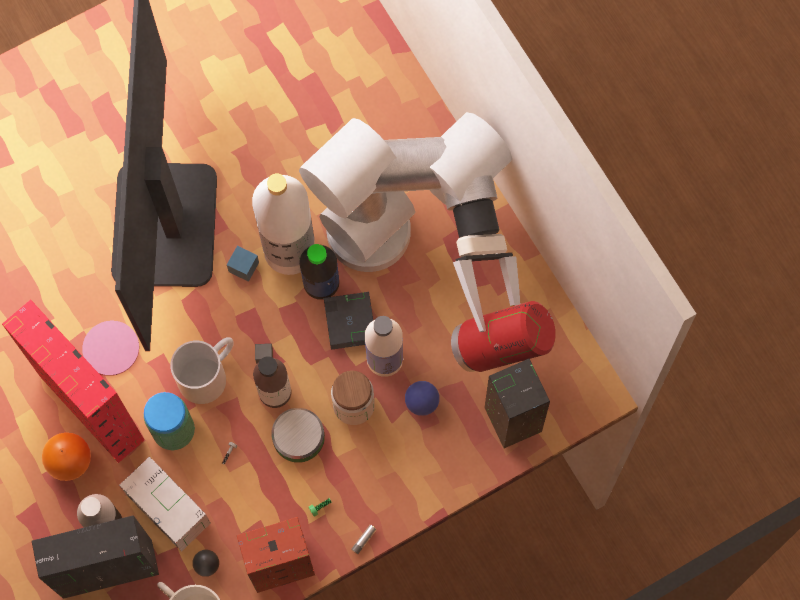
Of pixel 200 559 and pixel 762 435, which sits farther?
pixel 762 435

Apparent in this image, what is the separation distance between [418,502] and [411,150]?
0.568 m

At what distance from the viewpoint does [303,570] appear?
2.898 metres

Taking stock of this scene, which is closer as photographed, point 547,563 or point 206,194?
point 206,194

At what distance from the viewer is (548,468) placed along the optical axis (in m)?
3.841

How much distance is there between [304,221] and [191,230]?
287mm

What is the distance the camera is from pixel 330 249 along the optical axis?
3023mm

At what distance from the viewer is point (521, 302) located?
3106 mm

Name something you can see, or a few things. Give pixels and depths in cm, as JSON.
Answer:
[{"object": "block", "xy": [242, 263], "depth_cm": 309.1}]

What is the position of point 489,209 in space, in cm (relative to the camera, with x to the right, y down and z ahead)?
(14.2, -14.3, 294.9)

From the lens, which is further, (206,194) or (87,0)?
(87,0)

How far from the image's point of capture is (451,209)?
2.983 metres

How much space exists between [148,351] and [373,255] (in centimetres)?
41.0

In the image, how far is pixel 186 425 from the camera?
295.4 centimetres

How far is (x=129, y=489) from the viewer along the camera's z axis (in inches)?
115.68

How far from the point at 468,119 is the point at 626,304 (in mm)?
408

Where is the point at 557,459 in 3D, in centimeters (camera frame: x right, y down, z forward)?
(32.6, 33.0, 384.6)

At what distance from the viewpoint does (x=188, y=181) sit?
3166 mm
